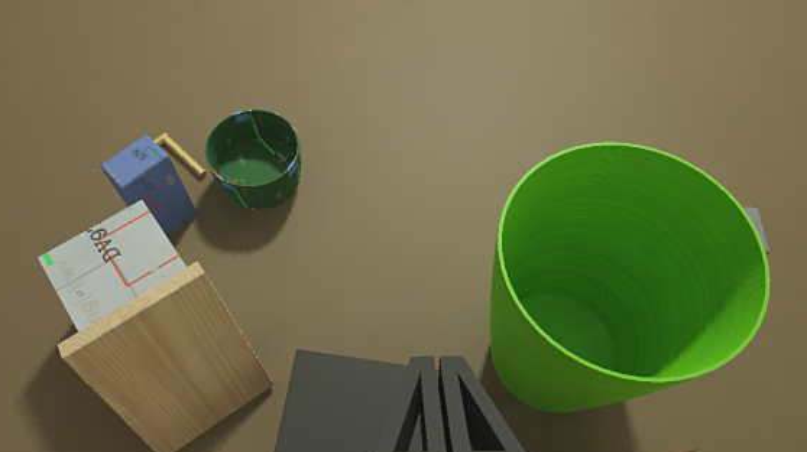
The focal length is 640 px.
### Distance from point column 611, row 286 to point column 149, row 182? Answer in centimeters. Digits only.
24.8

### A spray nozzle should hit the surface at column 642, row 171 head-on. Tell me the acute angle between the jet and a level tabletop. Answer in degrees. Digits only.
4

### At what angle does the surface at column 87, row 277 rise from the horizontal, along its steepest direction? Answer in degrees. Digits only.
0

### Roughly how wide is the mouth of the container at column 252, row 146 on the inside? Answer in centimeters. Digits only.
5.3

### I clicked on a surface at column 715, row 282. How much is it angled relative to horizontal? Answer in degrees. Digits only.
84

